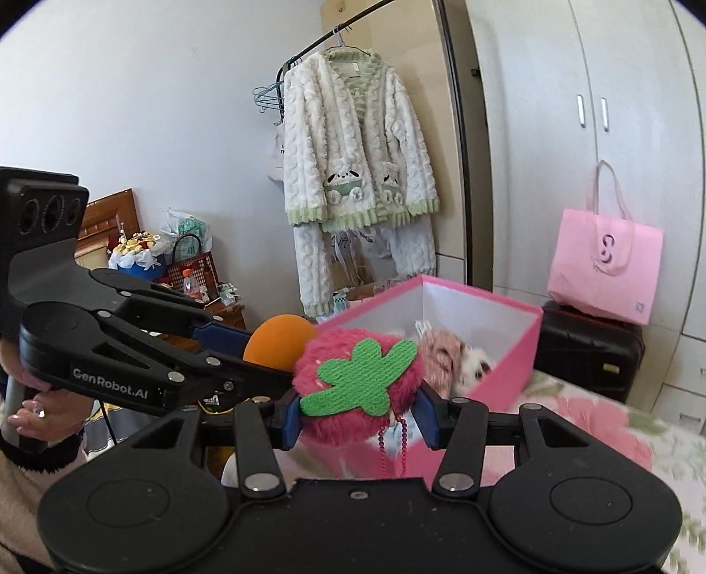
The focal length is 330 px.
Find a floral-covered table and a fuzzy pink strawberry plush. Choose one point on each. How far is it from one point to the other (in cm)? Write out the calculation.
Floral-covered table: pixel (618, 424), depth ≈ 29.8 cm
Fuzzy pink strawberry plush: pixel (358, 389), depth ≈ 12.4 cm
Difference across the image ≈ 34.5 cm
Depth difference = 29.8 − 12.4 = 17.4 cm
Distance = √(difference across the image² + depth difference²) = √(34.5² + 17.4²) = 38.6 cm
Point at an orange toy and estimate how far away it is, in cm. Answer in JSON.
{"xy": [278, 338], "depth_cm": 17.6}
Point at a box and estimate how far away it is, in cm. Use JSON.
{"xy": [481, 300], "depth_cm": 43.3}
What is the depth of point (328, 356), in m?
0.135
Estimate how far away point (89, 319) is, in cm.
11.0
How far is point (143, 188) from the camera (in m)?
1.129
